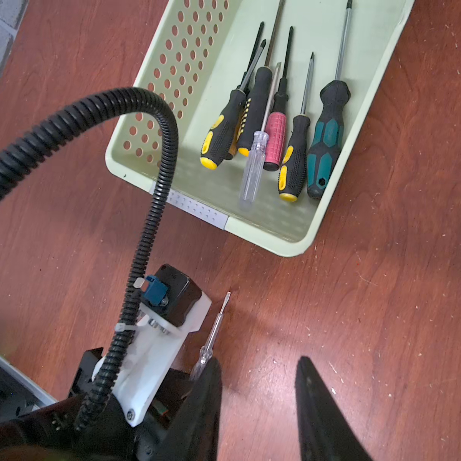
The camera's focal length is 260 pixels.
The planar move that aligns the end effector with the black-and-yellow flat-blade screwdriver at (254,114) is 5 mm left and 63 mm up.
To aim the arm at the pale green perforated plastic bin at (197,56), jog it 69 mm left and 116 mm up.
